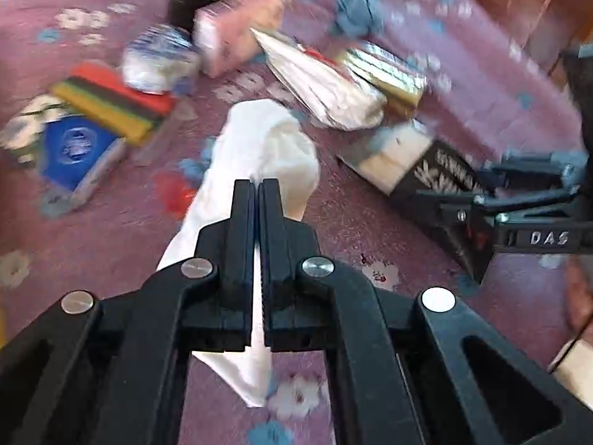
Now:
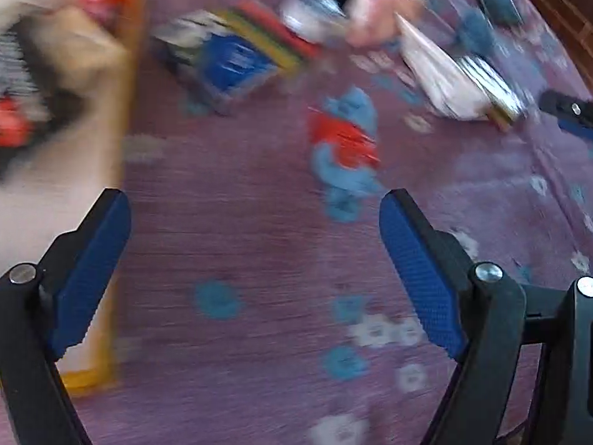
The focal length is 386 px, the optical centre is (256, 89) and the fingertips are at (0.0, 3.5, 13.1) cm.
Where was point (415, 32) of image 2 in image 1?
[276, 44]
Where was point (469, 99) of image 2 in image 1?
[353, 104]
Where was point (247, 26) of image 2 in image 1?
[87, 97]
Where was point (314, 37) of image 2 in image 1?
[159, 87]
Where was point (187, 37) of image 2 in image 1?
[25, 136]
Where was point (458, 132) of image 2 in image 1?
[352, 140]
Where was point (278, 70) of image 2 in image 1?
[125, 141]
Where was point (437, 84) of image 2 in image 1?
[315, 94]
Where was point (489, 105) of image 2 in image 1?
[380, 102]
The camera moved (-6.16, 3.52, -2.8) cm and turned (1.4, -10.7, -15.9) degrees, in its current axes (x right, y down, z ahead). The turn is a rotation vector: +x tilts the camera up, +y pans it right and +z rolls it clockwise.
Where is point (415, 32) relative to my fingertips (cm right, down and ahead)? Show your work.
Same point in image 1: (276, 44)
Lens distortion: too large to triangulate
Depth by eye ≈ 30.8 cm
Right of the camera ≈ 13.7 cm
Down from the camera ≈ -4.9 cm
From the fingertips = (right, down, depth) − fingertips = (13.7, -4.9, 30.8) − (0.0, 3.5, 13.1) = (13.7, -8.4, 17.7) cm
Would the fingertips close on that exact spot? no
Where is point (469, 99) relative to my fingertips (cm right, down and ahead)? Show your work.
Same point in image 1: (353, 104)
Lens distortion: large, but it mostly cancels out here
With the camera's turn undone = (353, 104) rotated by (-1.4, 10.7, 15.9) degrees = (424, 153)
Disparity in y = 153 − 99 = 54 px
Pixels from centre = 153 − 89 = 64 px
Depth = (focal length × move down − pixels from centre × move ahead) / disparity = (386 × 3.52 − 64 × (-2.8)) / 54 = (1358.72 − (-179.2)) / 54 = 1537.92 / 54 = 28.5 cm
Right of the camera ≈ 17.7 cm
Down from the camera ≈ 0.8 cm
From the fingertips = (right, down, depth) − fingertips = (17.7, 0.8, 28.5) − (0.0, 3.5, 13.1) = (17.7, -2.7, 15.4) cm
Would the fingertips close on that exact spot? no
